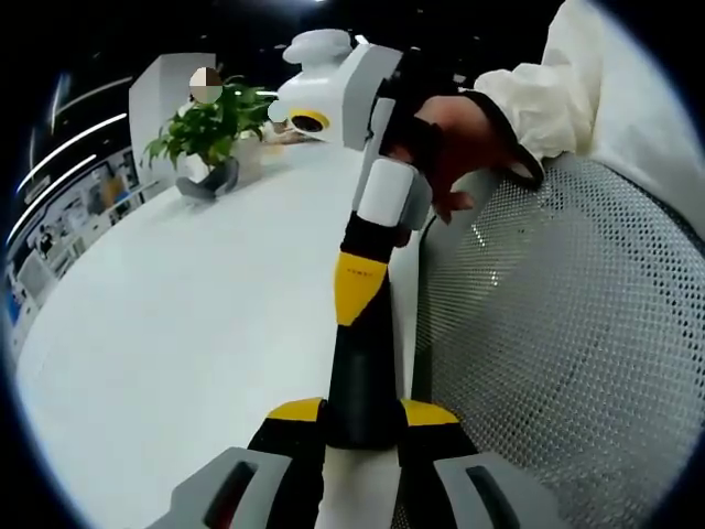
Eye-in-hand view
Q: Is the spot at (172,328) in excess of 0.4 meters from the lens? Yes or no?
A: no
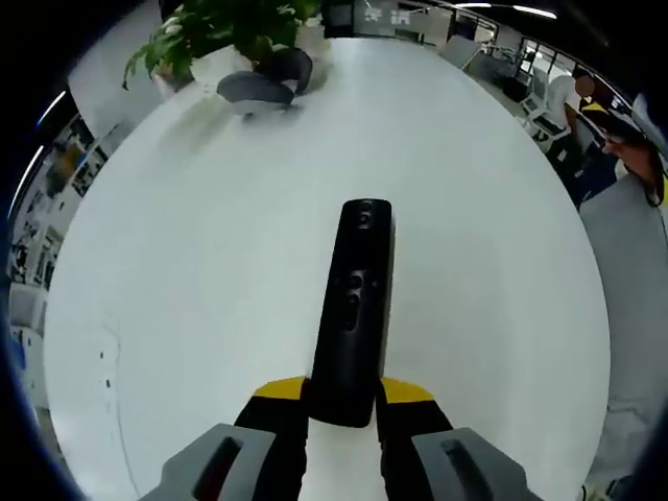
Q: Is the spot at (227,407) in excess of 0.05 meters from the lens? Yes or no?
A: yes
